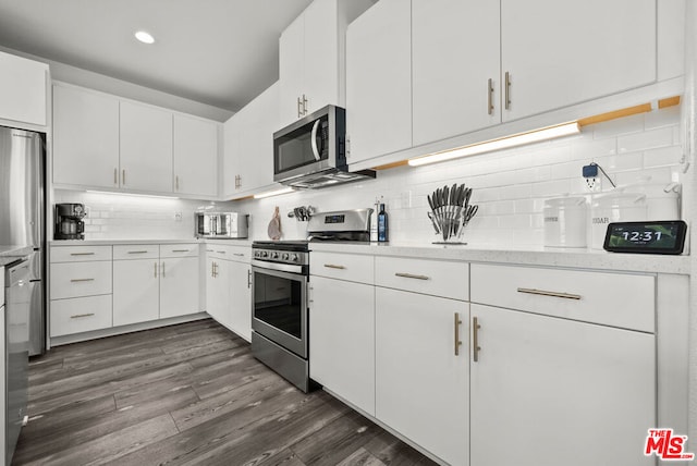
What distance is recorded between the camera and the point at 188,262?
3.56 m

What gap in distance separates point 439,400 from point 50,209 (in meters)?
3.50

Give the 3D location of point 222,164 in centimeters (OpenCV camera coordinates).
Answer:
(-159, -86, 395)

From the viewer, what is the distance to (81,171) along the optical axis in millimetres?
3082

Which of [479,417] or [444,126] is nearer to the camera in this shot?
[479,417]

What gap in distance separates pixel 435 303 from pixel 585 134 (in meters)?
0.99

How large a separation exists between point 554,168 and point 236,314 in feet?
8.81

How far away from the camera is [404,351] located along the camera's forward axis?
1.41 m

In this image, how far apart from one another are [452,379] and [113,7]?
3419 millimetres

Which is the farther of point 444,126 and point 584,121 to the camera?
point 444,126

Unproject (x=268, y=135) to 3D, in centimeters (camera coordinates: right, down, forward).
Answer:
(-77, -94, 302)

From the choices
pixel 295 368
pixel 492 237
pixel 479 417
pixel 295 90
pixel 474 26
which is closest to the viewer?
pixel 479 417

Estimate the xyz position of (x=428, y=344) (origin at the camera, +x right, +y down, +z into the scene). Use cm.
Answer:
(33, 47, 131)

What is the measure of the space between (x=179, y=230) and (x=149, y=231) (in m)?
0.32

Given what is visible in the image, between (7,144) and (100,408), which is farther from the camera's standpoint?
(7,144)

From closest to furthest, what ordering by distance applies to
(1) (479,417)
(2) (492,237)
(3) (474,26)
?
1. (1) (479,417)
2. (3) (474,26)
3. (2) (492,237)

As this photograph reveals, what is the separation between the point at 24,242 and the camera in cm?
259

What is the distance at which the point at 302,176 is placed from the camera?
2.38 metres

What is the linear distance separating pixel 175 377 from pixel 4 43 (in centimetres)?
342

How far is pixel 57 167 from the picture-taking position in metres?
2.97

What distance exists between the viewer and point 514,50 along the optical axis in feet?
4.19

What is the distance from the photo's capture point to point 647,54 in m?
0.99

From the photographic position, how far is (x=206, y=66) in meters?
3.27
